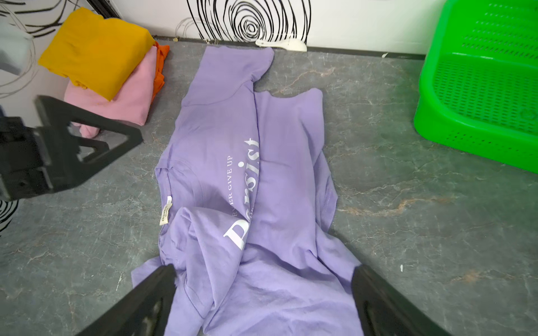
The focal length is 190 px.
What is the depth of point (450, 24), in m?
0.331
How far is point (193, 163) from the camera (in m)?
0.392
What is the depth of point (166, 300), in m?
0.088
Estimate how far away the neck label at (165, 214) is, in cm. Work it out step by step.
Real size ≈ 5.4 cm
Opposite edges: (163, 224), (169, 196)
Apparent size = √((169 - 163)² + (224 - 196)²) = 29 px
Depth = focal length × real size / apparent size = 190 × 5.4 / 29 = 35.4 cm
